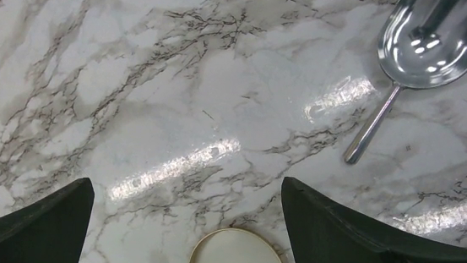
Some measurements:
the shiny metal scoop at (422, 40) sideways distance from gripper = 15.8 centimeters right.
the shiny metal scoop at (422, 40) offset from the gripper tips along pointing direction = 11.2 centimeters.
